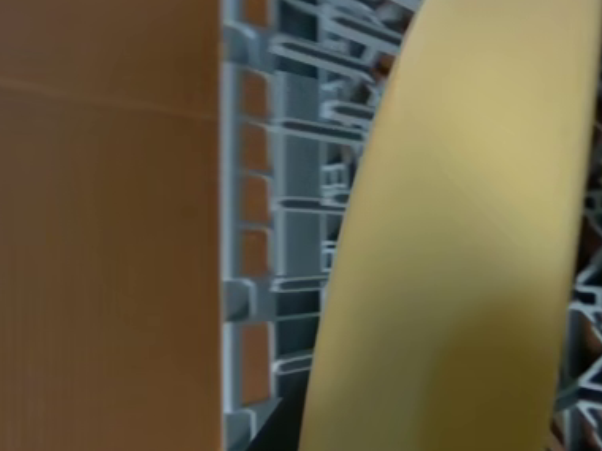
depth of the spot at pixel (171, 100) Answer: The spot at pixel (171, 100) sits about 55.6 centimeters away.
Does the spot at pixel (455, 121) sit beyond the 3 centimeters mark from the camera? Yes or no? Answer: Yes.
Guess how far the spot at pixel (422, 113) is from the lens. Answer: Estimated at 7.2 centimeters.
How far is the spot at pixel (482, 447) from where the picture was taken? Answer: It's about 6.2 centimeters away.
